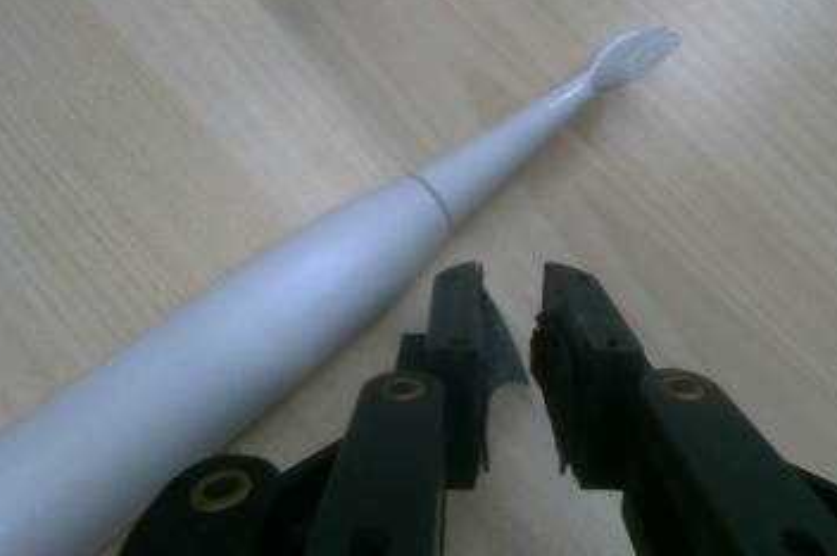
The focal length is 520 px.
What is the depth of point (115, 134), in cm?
11.9
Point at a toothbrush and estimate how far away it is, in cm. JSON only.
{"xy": [65, 476], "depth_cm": 8.8}
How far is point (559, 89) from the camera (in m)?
0.141
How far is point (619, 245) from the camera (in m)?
0.137
